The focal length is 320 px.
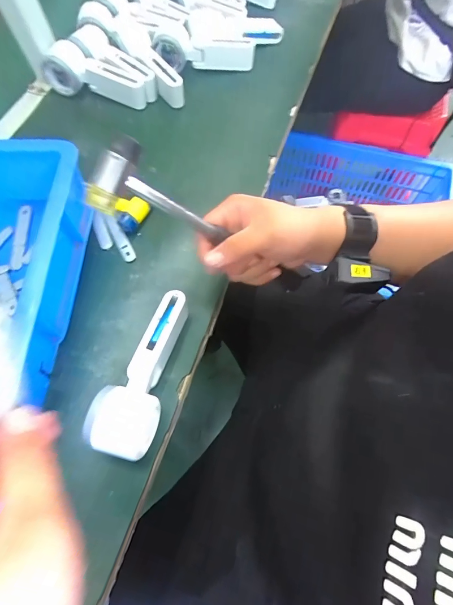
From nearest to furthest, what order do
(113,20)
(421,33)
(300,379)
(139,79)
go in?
1. (300,379)
2. (139,79)
3. (113,20)
4. (421,33)

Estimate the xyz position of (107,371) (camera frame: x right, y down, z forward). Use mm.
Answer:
(-133, 78, 351)

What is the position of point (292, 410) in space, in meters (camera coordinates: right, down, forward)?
(0.076, 0.125, 0.364)

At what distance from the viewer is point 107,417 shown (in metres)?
0.291

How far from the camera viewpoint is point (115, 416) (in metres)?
0.293

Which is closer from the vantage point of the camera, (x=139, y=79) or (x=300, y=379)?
(x=300, y=379)

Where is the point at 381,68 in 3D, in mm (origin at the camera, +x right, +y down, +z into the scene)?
(446, -669, 939)

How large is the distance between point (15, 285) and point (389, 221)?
1.431ft

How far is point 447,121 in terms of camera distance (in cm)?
90.1

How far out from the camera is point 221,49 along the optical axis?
1.765ft

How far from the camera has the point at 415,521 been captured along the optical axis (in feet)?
0.593

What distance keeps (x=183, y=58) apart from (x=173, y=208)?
1.333 feet

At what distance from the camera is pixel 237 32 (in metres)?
0.545

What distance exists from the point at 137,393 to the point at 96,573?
0.529 feet

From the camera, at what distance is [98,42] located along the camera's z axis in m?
0.509

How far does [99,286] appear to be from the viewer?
0.394m

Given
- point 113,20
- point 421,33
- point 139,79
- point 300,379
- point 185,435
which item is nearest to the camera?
point 300,379

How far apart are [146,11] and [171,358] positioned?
0.616m

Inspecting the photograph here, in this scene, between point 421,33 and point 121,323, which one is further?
point 421,33

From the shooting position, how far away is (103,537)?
0.296 m

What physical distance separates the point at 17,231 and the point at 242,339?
0.393 metres

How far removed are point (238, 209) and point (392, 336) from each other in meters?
0.187

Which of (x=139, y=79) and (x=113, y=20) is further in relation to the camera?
(x=113, y=20)
